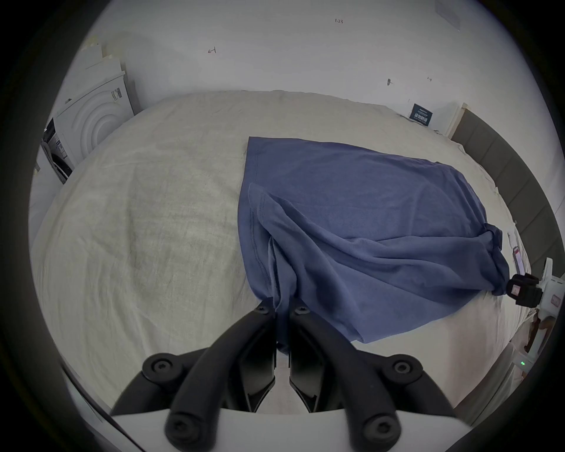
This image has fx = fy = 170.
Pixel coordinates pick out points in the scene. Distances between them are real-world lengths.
Input: Report the point-to-point distance between pixel (181, 219) and pixel (369, 272). No need to be exact. Say it as you would aloud.
Output: Two hundred forty-one millimetres
Input: Tell me by how much pixel (246, 167) is farther from the camera than pixel (419, 243). No need to be exact. Say it as you would aloud.
Output: Sixty-two millimetres
Input: Is pixel (369, 272) more in the foreground than pixel (368, 221)? (yes/no)
Output: Yes
Input: how far apart pixel (419, 243) and pixel (368, 221)
No need to be exact. Say it as you would aloud.
Output: Eighty-seven millimetres
